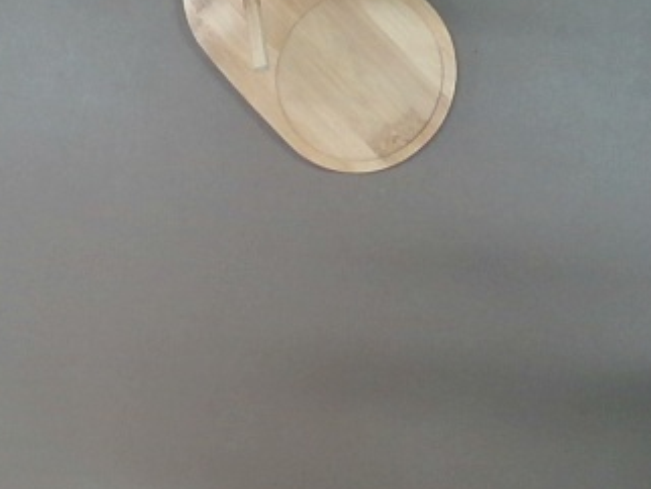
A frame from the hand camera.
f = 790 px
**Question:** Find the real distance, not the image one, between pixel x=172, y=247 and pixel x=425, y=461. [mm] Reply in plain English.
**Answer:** A straight line from pixel x=172, y=247 to pixel x=425, y=461 would be 266 mm long.

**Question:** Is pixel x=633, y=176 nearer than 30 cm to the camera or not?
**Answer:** No

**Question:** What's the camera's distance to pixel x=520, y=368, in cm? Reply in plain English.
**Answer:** Pixel x=520, y=368 has a depth from the camera of 64 cm.

